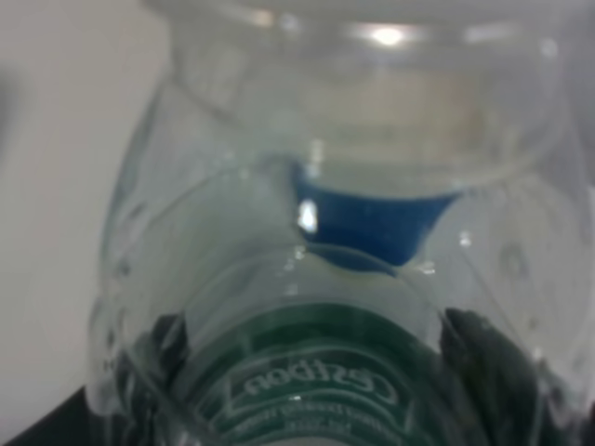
Let me know whether pixel x=43, y=288 is farther from the camera than 10 cm. Reply YES or NO.
YES

Please give distance of pixel x=37, y=263 from pixel x=44, y=132.
around 9.1 cm

Pixel x=51, y=92 is how far from the camera?
around 32.8 cm

Looking from the camera, how much further away is pixel x=153, y=24 than pixel x=37, y=263?
around 14.3 cm

What is the true 3D distance from pixel x=87, y=59 to pixel x=43, y=288?
around 17.6 cm

Compute the depth of pixel x=23, y=44 in camera coordinates.
around 35.9 cm

